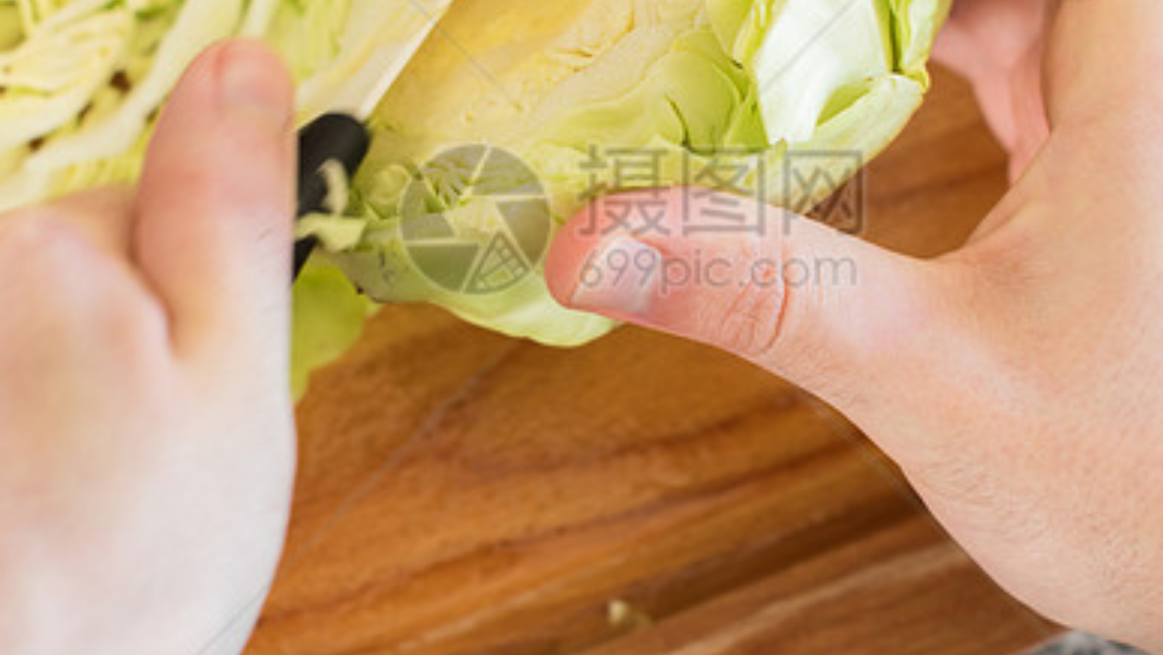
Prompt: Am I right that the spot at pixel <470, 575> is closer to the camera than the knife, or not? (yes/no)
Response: no

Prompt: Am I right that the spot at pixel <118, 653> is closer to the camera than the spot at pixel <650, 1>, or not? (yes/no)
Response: yes

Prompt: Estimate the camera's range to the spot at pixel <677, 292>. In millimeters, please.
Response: 317

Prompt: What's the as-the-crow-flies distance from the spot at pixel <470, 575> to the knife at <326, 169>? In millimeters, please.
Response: 101

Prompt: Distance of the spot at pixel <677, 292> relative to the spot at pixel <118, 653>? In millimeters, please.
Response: 99

